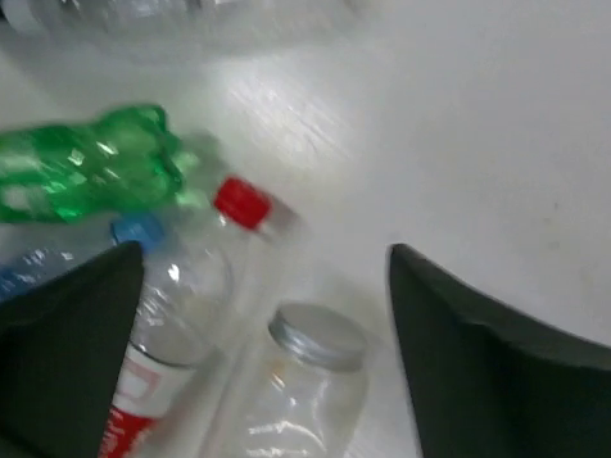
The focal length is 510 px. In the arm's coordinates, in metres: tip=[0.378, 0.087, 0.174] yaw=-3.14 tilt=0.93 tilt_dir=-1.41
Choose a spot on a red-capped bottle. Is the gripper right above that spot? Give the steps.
Red-capped bottle: pixel (170, 347)
Going straight down, the gripper lands at: (332, 231)
Offset right in the image ≈ -0.092 m
Offset up in the image ≈ -0.067 m
Image right, in the arm's axes = (cos(yaw), sin(yaw)) = (cos(-3.14), sin(-3.14)) = (-1.000, -0.002)
Image up, in the arm's axes = (-sin(yaw), cos(yaw)) = (0.002, -1.000)
Move = offset right × image right + offset up × image up = -0.092 × (-1.000, -0.002) + (-0.067) × (0.002, -1.000) = (0.092, 0.067) m
Goal = tip + move = (0.378, 0.087) + (0.092, 0.067) = (0.470, 0.154) m
Distance to move = √(0.092² + 0.067²) = 0.114 m
Lined up (within 0.02 m)? 0.114 ≥ 0.02, so no
